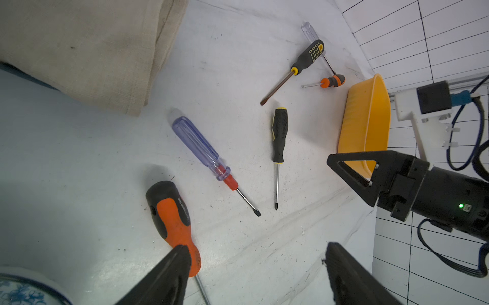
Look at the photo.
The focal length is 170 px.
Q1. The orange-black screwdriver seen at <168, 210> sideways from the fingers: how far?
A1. Left 0.08 m.

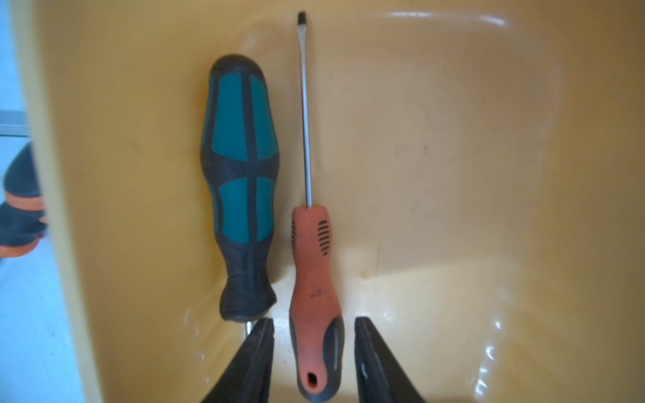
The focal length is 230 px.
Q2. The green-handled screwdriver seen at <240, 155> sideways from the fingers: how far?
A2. Left 0.03 m.

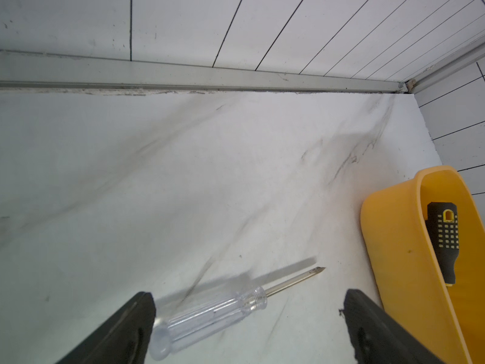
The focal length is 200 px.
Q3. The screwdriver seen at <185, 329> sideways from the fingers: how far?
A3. Left 0.03 m.

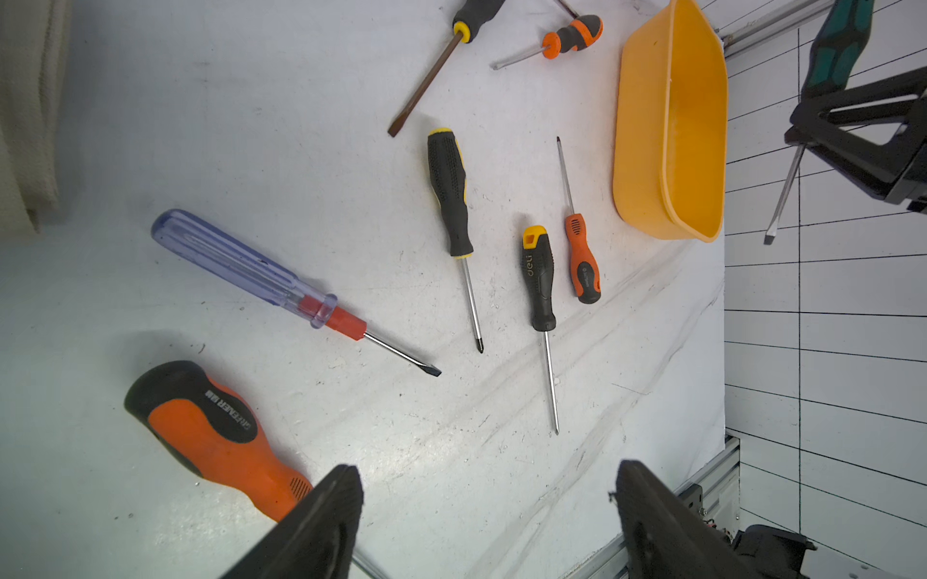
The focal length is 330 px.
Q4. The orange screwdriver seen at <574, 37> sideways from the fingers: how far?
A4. Right 0.09 m.

